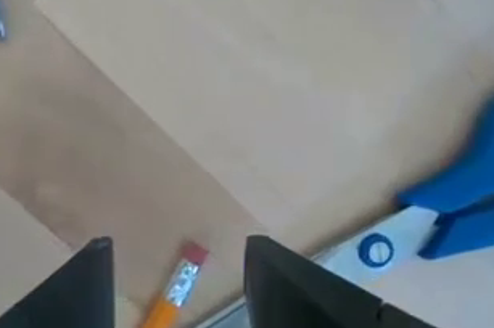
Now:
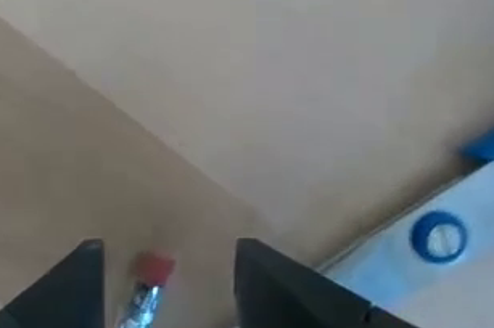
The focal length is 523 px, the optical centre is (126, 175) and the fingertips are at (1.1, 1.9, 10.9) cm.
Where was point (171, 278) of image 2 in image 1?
[206, 261]
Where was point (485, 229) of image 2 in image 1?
[404, 248]
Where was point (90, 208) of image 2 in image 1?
[152, 209]
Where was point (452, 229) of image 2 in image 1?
[385, 246]
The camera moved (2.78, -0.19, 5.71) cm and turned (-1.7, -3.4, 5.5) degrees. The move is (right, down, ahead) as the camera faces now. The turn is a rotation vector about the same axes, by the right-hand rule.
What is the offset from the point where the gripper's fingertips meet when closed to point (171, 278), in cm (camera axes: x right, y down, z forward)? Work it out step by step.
Same point in image 1: (206, 261)
Lens distortion: small
Without the rotation = (206, 261) rotated by (1.7, 3.4, -5.5) degrees = (245, 236)
Parallax in x = 245 - 171 = 74 px
Pixels from centre = 245 - 126 = 119 px
Depth = (focal length × move right - pixels from centre × move ahead) / parallax = (523 × 2.78 - 119 × 5.71) / 74 = (1453.94 - 679.49) / 74 = 774.45 / 74 = 10.5 cm
Right of the camera = (x - centre x) × depth / focal length = (171 - 126) × 10.5 / 523 = 0.9 cm
Down from the camera = (y - centre y) × depth / focal length = (278 - 175) × 10.5 / 523 = 2.1 cm
From the fingertips = (right, down, depth) - fingertips = (0.9, 2.1, 10.5) - (1.1, 1.9, 10.9) = (-0.2, 0.2, -0.4) cm
Between the fingers? yes
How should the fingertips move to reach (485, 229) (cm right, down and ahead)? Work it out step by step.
Same point in image 1: (404, 248)
Lens distortion: small
Without the rotation = (404, 248) rotated by (1.7, 3.4, -5.5) degrees = (449, 205)
Parallax in x = 449 - 485 = -36 px
Pixels from centre = 449 - 126 = 323 px
Depth = (focal length × move right - pixels from centre × move ahead) / parallax = (523 × 2.78 - 323 × 5.71) / (-36) = (1453.94 - 1844.33) / (-36) = -390.39 / (-36) = 10.8 cm
Right of the camera = (x - centre x) × depth / focal length = (485 - 126) × 10.8 / 523 = 7.4 cm
Down from the camera = (y - centre y) × depth / focal length = (229 - 175) × 10.8 / 523 = 1.1 cm
From the fingertips = (right, down, depth) - fingertips = (7.4, 1.1, 10.8) - (1.1, 1.9, 10.9) = (6.3, -0.8, -0.1) cm
Between the fingers? no
